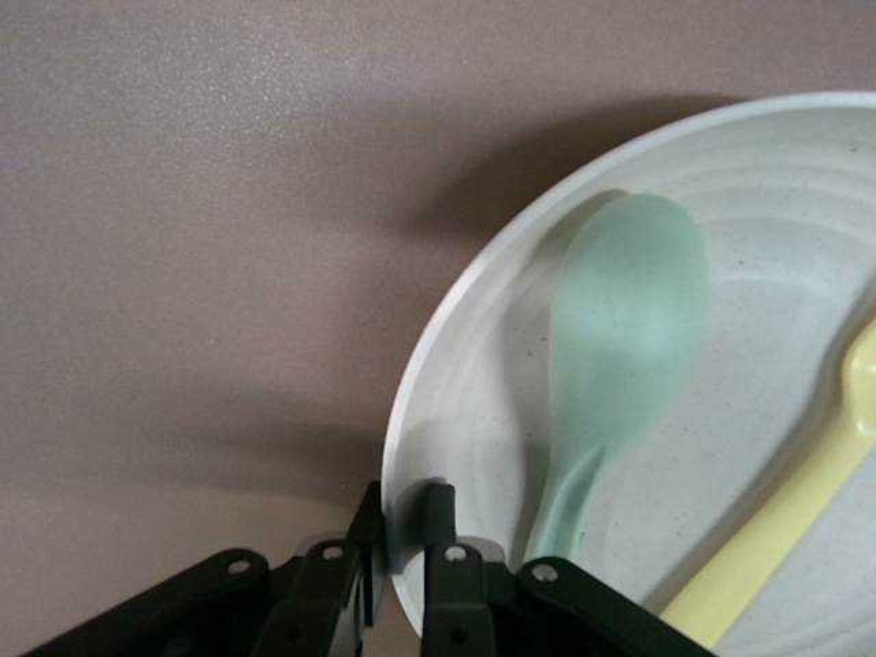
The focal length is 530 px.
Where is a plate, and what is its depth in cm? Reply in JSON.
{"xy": [765, 205], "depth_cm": 13.4}
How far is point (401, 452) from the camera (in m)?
0.140
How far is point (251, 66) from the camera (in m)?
0.130
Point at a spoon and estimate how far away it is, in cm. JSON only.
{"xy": [622, 329], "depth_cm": 13.3}
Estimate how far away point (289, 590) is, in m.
0.114
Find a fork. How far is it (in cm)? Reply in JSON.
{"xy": [801, 500], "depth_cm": 15.8}
